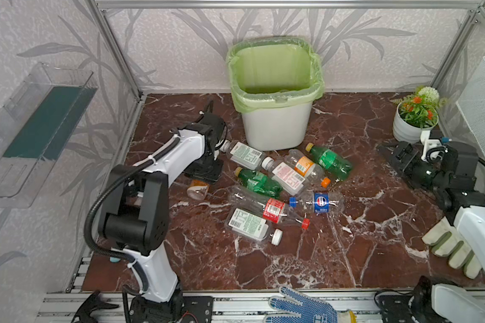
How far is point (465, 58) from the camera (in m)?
1.085
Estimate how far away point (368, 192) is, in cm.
96.8
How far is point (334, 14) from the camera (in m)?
1.036
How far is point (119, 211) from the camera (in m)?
0.494
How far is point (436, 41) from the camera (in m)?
1.115
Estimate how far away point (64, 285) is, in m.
0.837
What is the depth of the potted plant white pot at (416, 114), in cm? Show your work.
Endpoints: (394, 134), (439, 94)
True size ≈ 19.4 cm
Size in the image = sqrt((439 - 394)^2 + (134 - 94)^2) = 60 px
Focal length ≈ 310 px
Distance from the camera = focal length * true size / size in the image = 310 * 19.4 / 60 = 100.2 cm
